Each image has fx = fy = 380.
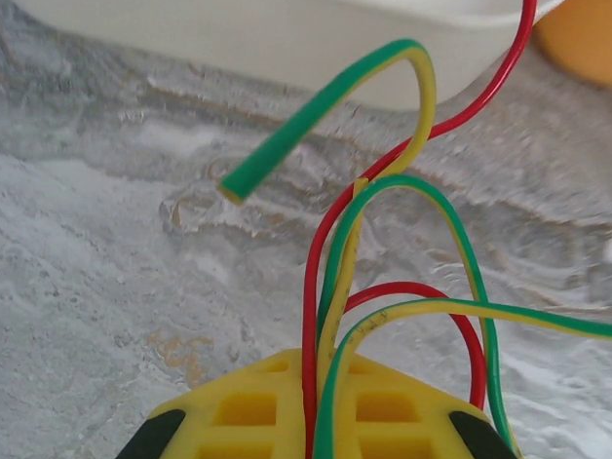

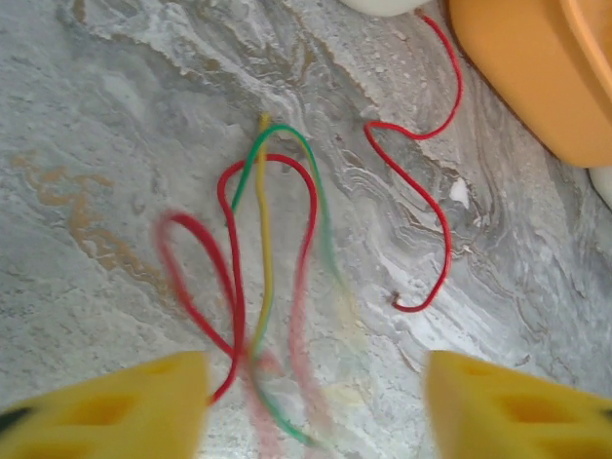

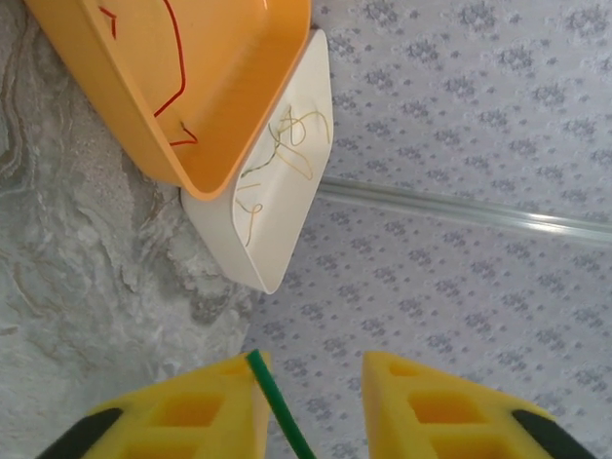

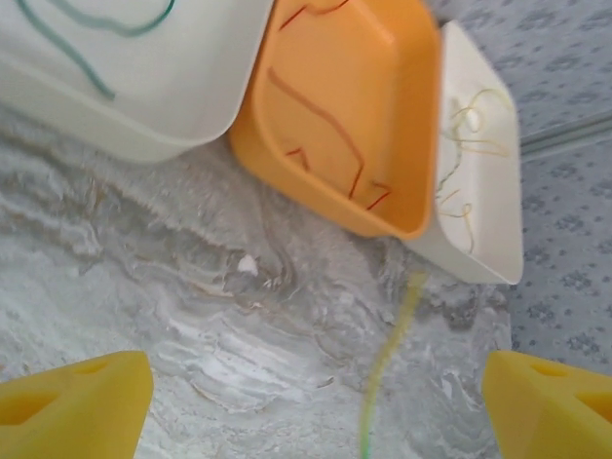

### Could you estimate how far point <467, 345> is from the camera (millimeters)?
It's 585 millimeters away.

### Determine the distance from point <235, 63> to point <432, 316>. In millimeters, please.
It comes to 414 millimeters.

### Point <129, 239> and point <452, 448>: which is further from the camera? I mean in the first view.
Probably point <129, 239>.

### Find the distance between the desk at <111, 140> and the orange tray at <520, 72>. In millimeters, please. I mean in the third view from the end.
That's roughly 235 millimeters.

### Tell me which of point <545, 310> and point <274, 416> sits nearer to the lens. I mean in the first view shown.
It looks like point <274, 416> is nearer.

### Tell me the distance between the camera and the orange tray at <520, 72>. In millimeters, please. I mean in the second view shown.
That's 234 millimeters.

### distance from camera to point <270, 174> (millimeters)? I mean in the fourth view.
About 338 millimeters from the camera.

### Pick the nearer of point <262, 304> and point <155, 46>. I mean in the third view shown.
Point <155, 46>.

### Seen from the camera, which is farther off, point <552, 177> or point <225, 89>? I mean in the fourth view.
That's point <552, 177>.

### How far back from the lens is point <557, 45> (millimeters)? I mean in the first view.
It's roughly 187 millimeters from the lens.

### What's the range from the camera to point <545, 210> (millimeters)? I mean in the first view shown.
187 millimeters or so.

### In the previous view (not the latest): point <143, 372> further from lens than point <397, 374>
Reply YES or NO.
YES

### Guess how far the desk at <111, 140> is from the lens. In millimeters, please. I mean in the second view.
The desk at <111, 140> sits about 129 millimeters away.

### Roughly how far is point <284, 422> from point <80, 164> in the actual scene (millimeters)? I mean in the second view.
~129 millimeters

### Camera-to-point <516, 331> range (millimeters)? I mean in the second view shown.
285 millimeters or so.

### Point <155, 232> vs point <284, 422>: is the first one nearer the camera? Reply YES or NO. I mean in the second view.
YES

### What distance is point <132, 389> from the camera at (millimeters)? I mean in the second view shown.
72 millimeters.

